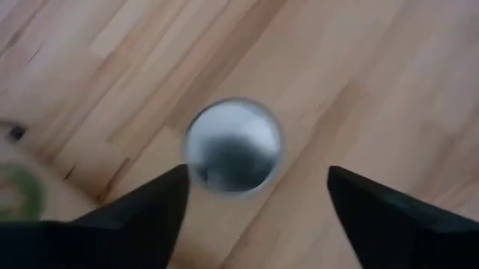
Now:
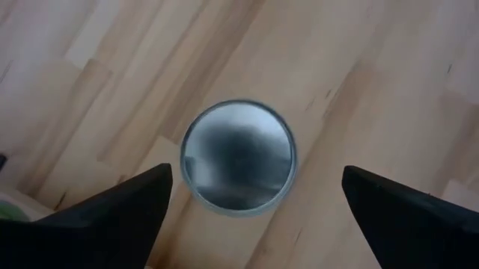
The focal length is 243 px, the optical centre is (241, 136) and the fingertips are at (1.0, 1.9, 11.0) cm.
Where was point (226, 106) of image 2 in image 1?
[229, 103]
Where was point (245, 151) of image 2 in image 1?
[239, 145]
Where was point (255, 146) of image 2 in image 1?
[248, 142]
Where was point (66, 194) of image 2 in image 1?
[74, 169]
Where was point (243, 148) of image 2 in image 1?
[237, 143]
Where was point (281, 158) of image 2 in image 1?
[270, 155]
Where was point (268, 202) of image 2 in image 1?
[255, 188]
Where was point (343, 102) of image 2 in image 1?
[333, 115]
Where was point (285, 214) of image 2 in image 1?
[270, 211]
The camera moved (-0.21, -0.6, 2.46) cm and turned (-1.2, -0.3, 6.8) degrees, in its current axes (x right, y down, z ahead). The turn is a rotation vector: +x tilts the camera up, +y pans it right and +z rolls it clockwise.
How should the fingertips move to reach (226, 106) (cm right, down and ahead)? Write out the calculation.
In image 1: (229, 103)
Lens distortion: small
Without the rotation = (229, 103) rotated by (1.2, 0.3, -6.8) degrees = (226, 99)
Disparity in y = 99 - 106 = -7 px, too small to triangulate
Depth by eye ≈ 13.9 cm
Right of the camera = (x - centre x) × depth / focal length = (226 - 241) × 13.9 / 243 = -0.9 cm
Down from the camera = (y - centre y) × depth / focal length = (106 - 136) × 13.9 / 243 = -1.7 cm
Offset = (right, down, depth) - fingertips = (-0.9, -1.7, 13.9) - (1.0, 1.9, 11.0) = (-1.9, -3.6, 2.9) cm
Is that point where the fingertips would close? no
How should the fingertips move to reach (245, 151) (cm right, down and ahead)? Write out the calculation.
In image 1: (239, 145)
Lens distortion: small
Without the rotation = (239, 145) rotated by (1.2, 0.3, -6.8) degrees = (241, 140)
Disparity in y = 140 - 151 = -11 px
Pixels from centre = 140 - 136 = 4 px
Depth = (focal length × move down - pixels from centre × move ahead) / disparity = (243 × (-0.6) - 4 × 2.46) / (-11) = (-145.8 - 9.84) / (-11) = -155.64 / (-11) = 14.1 cm
Right of the camera = (x - centre x) × depth / focal length = (245 - 241) × 14.1 / 243 = 0.2 cm
Down from the camera = (y - centre y) × depth / focal length = (151 - 136) × 14.1 / 243 = 0.9 cm
Offset = (right, down, depth) - fingertips = (0.2, 0.9, 14.1) - (1.0, 1.9, 11.0) = (-0.8, -1.0, 3.1) cm
Is that point where the fingertips would close? no
